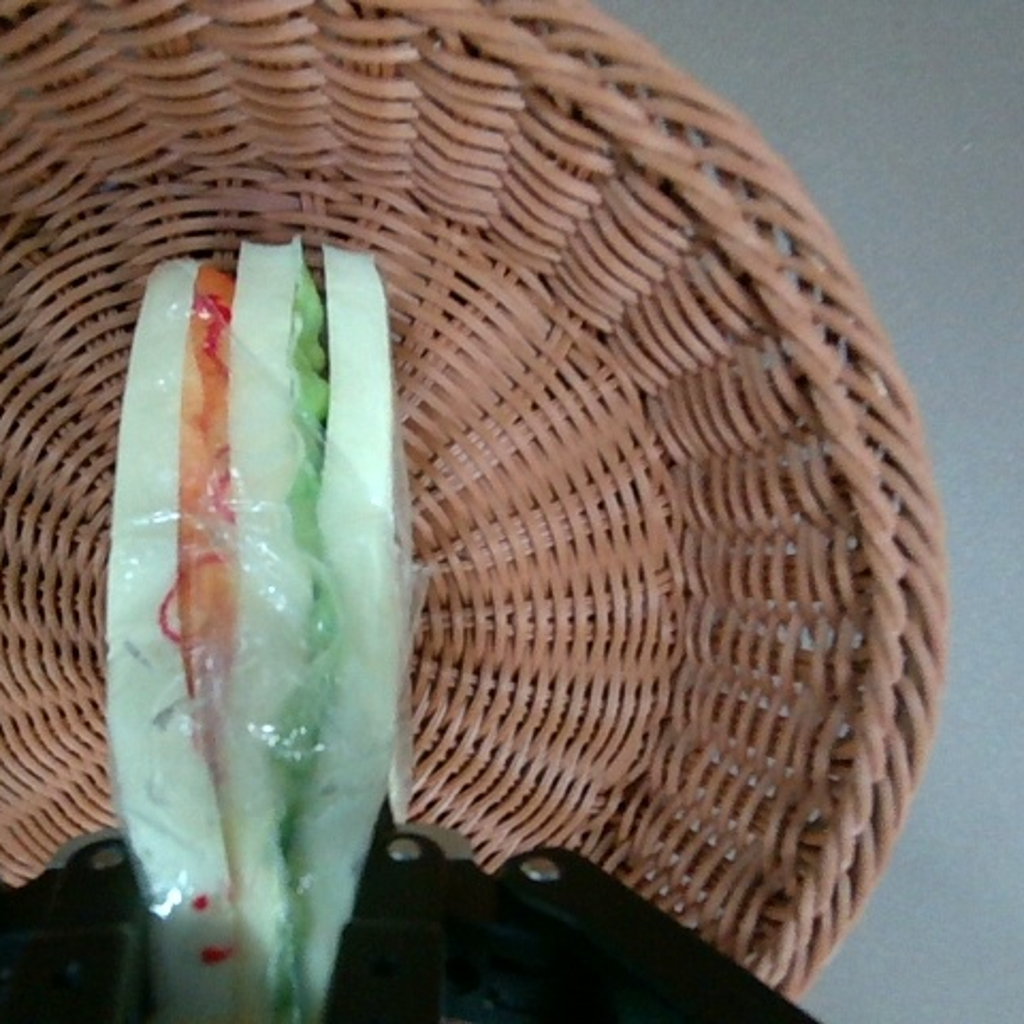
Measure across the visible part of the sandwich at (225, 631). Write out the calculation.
Physical size ~ 4.7 cm
Opposite edges: (107, 631), (410, 631)
Size in pixels = 410 - 107 = 303 px
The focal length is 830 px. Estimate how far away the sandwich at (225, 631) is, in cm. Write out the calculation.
Distance from the camera = focal length * physical size / size in pixels = 830 * 4.7 / 303 = 12.9 cm
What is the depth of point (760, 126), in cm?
19.6
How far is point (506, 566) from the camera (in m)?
0.20
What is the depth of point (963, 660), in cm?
22.3
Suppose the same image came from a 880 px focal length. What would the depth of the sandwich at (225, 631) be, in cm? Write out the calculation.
Distance from the camera = focal length * physical size / size in pixels = 880 * 4.7 / 303 = 13.7 cm
